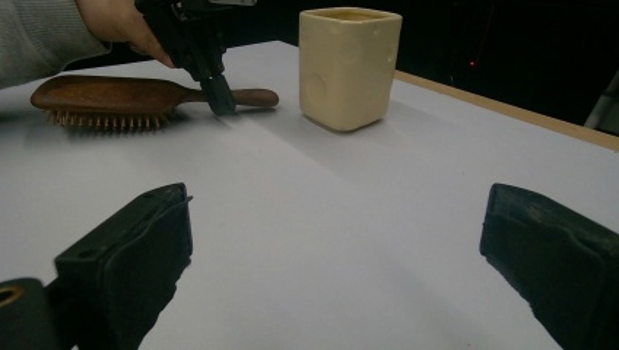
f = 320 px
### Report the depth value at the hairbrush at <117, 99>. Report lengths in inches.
12.4 in

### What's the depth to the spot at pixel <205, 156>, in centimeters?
29.5 cm

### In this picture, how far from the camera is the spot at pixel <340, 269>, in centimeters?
19.2 cm

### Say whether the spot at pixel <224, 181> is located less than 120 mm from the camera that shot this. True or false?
false

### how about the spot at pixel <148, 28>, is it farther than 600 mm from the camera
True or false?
false

